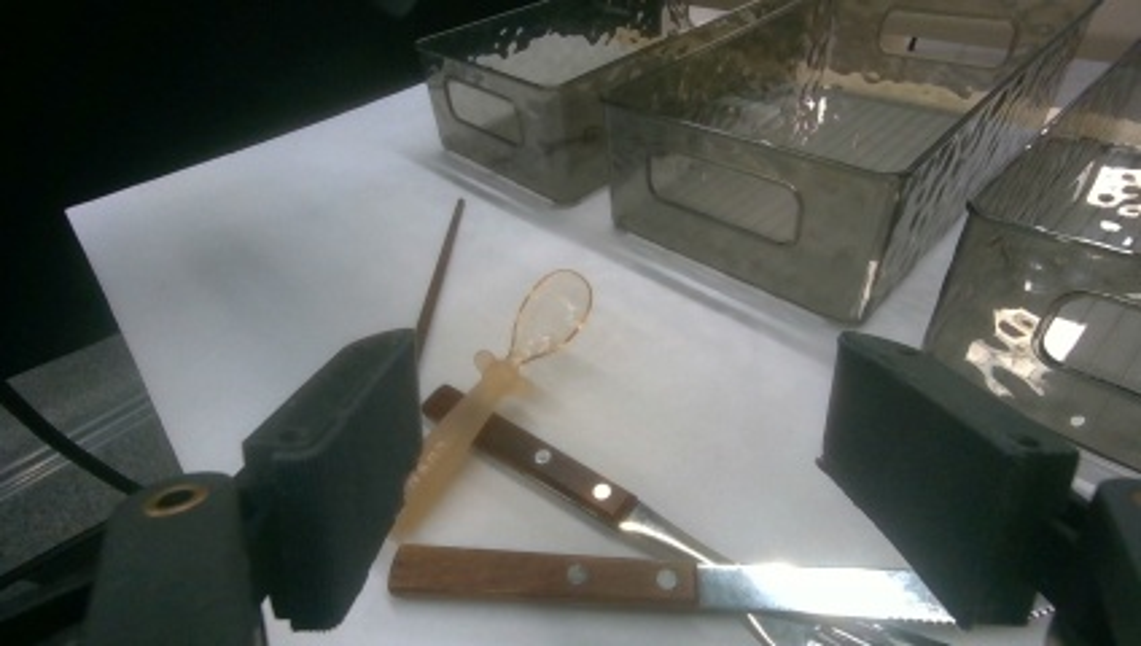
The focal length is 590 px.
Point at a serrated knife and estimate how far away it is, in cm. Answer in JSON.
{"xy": [453, 571], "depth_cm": 18.6}
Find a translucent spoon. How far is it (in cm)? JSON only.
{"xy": [555, 302], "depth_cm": 29.9}
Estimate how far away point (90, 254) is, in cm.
39.0
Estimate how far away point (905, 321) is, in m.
0.26
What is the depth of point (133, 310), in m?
0.34
